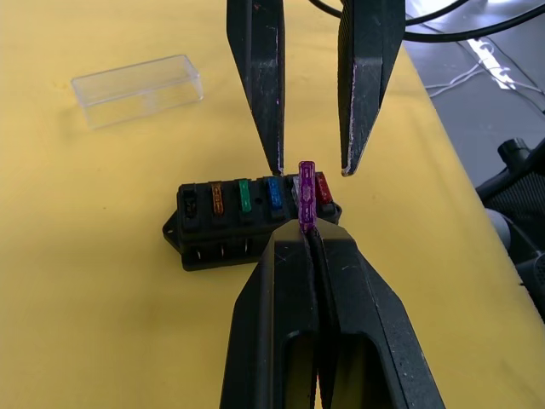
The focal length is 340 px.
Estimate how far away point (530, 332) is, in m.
0.189
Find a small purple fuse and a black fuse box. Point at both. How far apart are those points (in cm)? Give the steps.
Small purple fuse: at (307, 191), depth ≈ 8.5 cm
Black fuse box: at (222, 225), depth ≈ 17.9 cm
Gap across the image ≈ 3.8 cm
Depth gap = 17.9 − 8.5 = 9.4 cm
Distance = √(gap across the image² + depth gap²) = √(3.8² + 9.4²) = 10.1 cm
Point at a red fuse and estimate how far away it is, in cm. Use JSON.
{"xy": [324, 196], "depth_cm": 19.2}
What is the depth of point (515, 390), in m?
0.170
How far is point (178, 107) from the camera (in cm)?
26.9
